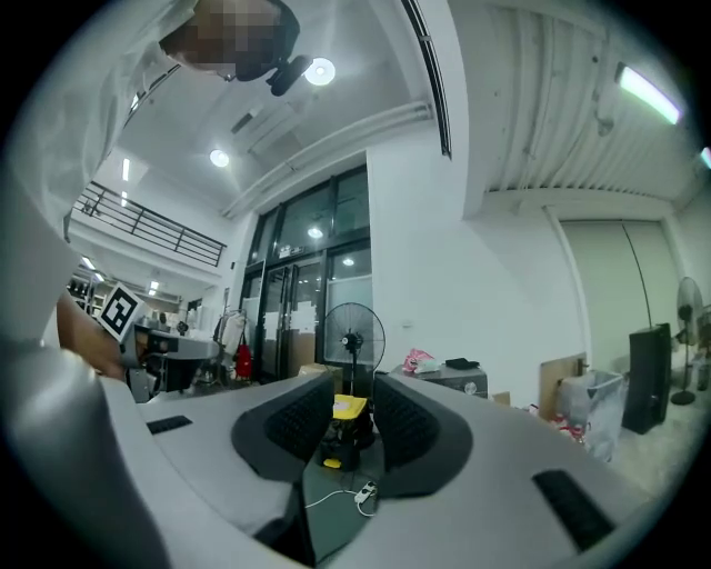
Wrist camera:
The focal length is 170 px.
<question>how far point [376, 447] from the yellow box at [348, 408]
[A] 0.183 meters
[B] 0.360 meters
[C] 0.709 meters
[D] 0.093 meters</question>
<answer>B</answer>
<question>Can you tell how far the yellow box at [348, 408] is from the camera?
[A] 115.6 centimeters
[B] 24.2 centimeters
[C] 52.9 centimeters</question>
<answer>A</answer>
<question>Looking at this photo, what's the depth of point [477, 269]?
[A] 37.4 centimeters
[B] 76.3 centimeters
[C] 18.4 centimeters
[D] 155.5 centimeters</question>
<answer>D</answer>
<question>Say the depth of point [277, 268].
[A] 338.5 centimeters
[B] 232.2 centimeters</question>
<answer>A</answer>
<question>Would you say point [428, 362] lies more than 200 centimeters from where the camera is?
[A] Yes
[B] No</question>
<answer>B</answer>
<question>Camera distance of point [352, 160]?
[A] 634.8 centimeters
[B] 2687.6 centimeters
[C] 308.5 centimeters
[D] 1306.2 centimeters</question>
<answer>C</answer>
